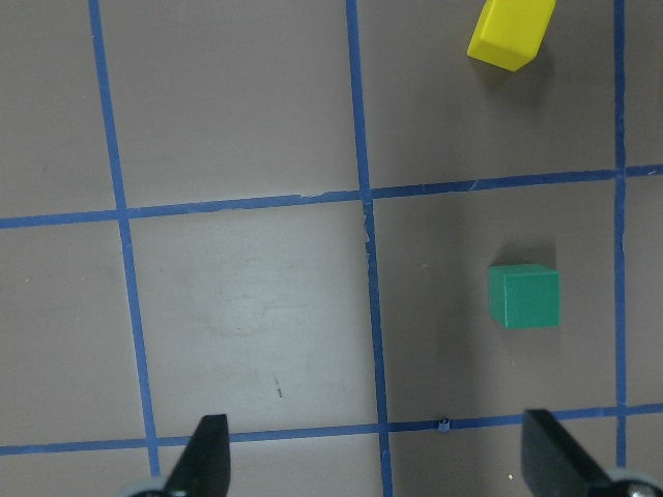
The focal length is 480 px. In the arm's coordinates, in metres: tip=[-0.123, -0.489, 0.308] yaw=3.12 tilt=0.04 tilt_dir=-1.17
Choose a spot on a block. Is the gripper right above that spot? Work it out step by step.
Block: pixel (510, 31)
Going straight down, the gripper lands at: (355, 284)
Offset right in the image ~ 0.130 m
Offset up in the image ~ 0.216 m
Image right, in the arm's axes = (cos(yaw), sin(yaw)) = (cos(3.12), sin(3.12)) = (-1.000, 0.022)
Image up, in the arm's axes = (-sin(yaw), cos(yaw)) = (-0.022, -1.000)
Move = offset right * image right + offset up * image up = 0.130 * (-1.000, 0.022) + 0.216 * (-0.022, -1.000) = (-0.135, -0.213) m
New position = tip + move = (-0.123, -0.489) + (-0.135, -0.213) = (-0.258, -0.702) m
Distance to move = sqrt((-0.135)**2 + (-0.213)**2) = 0.252 m
Lined up (within 0.02 m)? 0.252 >= 0.02, so no
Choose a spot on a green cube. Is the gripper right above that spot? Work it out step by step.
Green cube: pixel (523, 290)
Going straight down, the gripper lands at: (355, 284)
Offset right in the image ~ 0.145 m
Offset up in the image ~ 0.000 m
Image right, in the arm's axes = (cos(yaw), sin(yaw)) = (cos(3.12), sin(3.12)) = (-1.000, 0.022)
Image up, in the arm's axes = (-sin(yaw), cos(yaw)) = (-0.022, -1.000)
Move = offset right * image right + offset up * image up = 0.145 * (-1.000, 0.022) + 0.000 * (-0.022, -1.000) = (-0.145, 0.003) m
New position = tip + move = (-0.123, -0.489) + (-0.145, 0.003) = (-0.268, -0.486) m
Distance to move = sqrt((-0.145)**2 + 0.003**2) = 0.145 m
Lined up (within 0.02 m)? 0.145 >= 0.02, so no
